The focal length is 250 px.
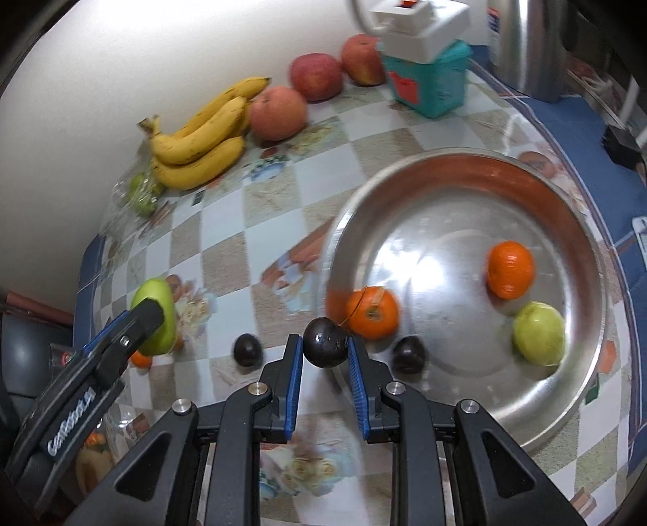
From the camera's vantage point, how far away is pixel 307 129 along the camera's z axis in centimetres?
26.5

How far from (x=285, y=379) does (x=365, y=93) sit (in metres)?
0.33

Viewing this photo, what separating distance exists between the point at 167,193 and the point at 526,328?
494mm

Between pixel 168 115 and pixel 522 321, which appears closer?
pixel 522 321

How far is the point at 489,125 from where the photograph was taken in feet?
0.61

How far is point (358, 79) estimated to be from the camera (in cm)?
24.9

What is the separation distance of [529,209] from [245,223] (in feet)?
0.91

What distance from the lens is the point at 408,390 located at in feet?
0.24

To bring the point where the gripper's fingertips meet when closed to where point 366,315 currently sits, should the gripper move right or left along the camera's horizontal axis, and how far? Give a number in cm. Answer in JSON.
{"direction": "right", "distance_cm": 2.7}

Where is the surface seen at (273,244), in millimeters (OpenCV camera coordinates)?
(-46, -32, 232)

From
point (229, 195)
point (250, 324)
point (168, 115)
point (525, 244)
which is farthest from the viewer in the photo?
point (168, 115)

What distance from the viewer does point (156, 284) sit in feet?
0.46

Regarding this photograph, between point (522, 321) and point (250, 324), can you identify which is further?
point (250, 324)

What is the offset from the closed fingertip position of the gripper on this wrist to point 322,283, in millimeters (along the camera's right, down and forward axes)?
(-1, -33, 42)

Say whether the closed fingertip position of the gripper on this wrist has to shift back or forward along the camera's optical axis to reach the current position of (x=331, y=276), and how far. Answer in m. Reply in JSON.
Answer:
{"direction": "forward", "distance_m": 0.045}

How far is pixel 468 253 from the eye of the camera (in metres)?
0.17

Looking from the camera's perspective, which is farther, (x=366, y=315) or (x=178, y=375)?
(x=178, y=375)

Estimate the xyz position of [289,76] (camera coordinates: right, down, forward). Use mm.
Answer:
(-44, -273, 252)

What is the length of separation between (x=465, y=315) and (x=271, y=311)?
16.1cm

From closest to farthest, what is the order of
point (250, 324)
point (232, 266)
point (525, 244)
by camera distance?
point (525, 244)
point (250, 324)
point (232, 266)

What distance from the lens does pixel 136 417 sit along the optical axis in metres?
0.25

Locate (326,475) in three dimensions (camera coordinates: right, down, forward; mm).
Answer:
(3, 164, 159)

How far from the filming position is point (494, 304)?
0.15 metres

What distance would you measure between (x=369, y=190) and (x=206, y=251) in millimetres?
193

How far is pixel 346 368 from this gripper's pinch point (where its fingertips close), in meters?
0.04

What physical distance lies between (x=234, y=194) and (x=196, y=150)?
0.09 metres

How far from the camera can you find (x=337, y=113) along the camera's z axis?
10.10 inches
